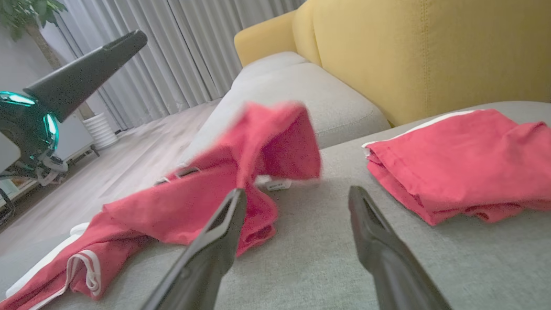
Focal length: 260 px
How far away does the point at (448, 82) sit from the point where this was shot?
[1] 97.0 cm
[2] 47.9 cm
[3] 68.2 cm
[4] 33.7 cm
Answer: 2
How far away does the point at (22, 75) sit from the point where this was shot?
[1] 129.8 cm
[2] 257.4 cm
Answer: 2
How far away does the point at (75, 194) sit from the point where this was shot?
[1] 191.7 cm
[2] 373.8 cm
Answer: 1
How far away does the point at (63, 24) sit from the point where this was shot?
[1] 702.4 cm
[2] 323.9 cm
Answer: 2
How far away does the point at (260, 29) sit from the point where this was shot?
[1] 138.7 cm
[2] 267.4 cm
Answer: 2
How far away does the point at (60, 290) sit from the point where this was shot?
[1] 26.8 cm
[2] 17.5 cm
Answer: 1
